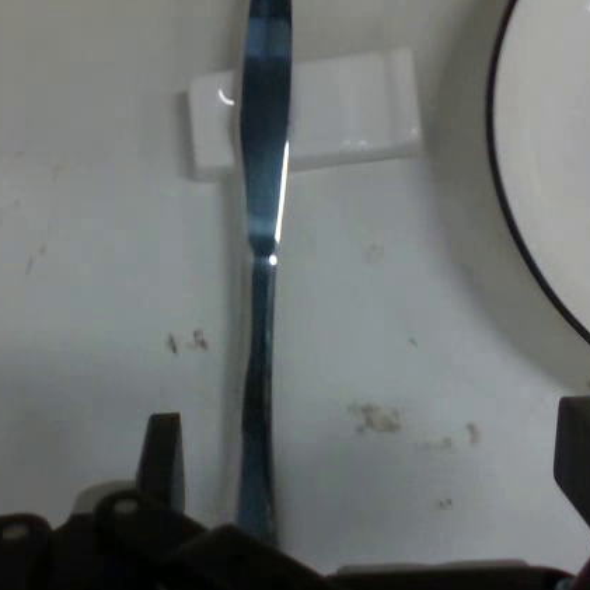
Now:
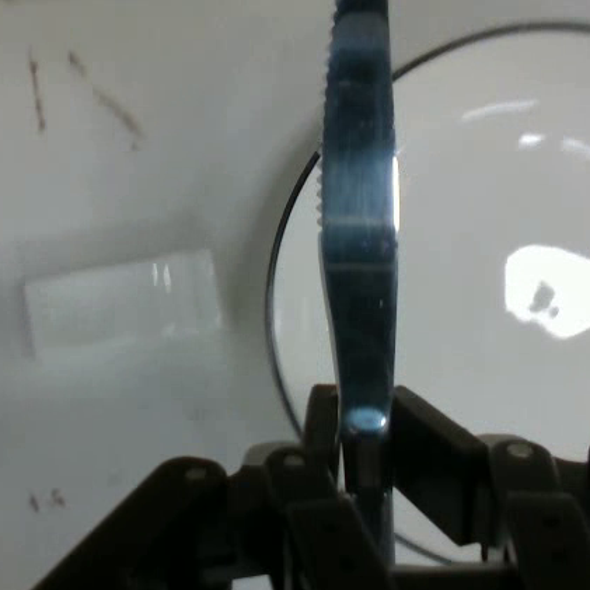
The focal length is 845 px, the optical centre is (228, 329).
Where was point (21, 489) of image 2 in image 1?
[157, 328]
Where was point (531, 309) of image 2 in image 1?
out of view
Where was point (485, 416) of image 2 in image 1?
out of view
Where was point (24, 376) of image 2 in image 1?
[173, 199]
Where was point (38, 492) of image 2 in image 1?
[177, 332]
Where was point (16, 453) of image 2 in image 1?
[155, 286]
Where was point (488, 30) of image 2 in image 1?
out of view
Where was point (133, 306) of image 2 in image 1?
[315, 110]
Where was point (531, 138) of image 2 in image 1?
out of view
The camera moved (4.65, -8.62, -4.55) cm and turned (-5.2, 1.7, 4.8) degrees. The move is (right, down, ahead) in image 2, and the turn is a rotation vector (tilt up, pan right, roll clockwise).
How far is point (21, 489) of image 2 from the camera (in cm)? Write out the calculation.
In image 1: (157, 328)
Lens distortion: small
Corrected for the turn = (157, 328) rotated by (5.2, -1.7, -4.8) degrees = (128, 258)
Disparity in y = 258 - 489 = -231 px
Pixels from centre = 258 - 329 = -71 px
Depth = (focal length * move down - pixels from centre * move ahead) / disparity = (845 * (-8.62) - (-71) * (-4.55)) / (-231) = (-7283.9 - 323.05) / (-231) = -7606.95 / (-231) = 32.9 cm
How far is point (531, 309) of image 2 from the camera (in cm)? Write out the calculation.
In image 1: out of view, so can't triangulate
Estimated depth ≈ 30.9 cm
